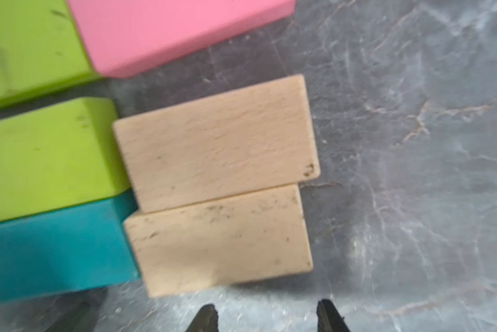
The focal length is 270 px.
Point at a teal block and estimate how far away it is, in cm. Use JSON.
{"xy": [62, 250], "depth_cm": 9.4}
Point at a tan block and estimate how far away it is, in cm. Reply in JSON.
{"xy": [236, 238], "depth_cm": 9.0}
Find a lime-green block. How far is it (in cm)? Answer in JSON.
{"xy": [36, 162], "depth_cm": 8.8}
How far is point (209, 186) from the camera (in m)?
0.087
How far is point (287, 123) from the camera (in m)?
0.079
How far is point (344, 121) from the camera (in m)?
0.092
